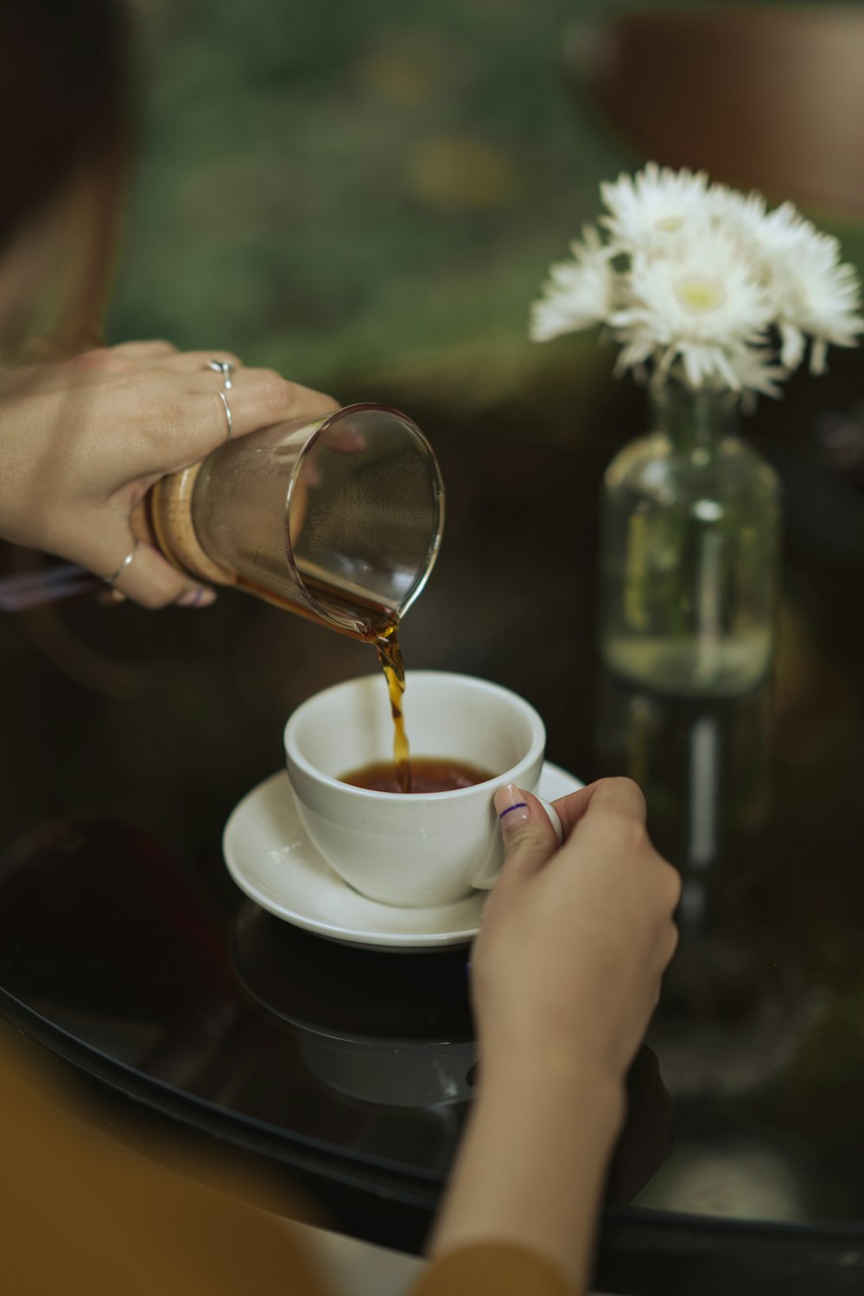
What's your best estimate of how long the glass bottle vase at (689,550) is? Somewhere around 13.7 centimetres.
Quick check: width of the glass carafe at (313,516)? Looks like 8.1 centimetres.
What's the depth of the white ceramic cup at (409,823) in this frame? It's roughly 71.2 centimetres from the lens.
